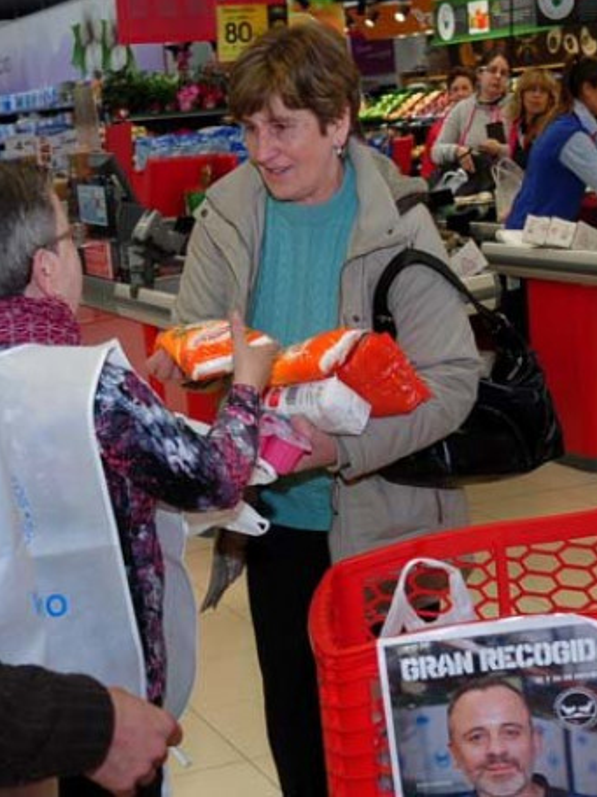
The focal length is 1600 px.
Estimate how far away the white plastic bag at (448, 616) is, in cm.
192.1
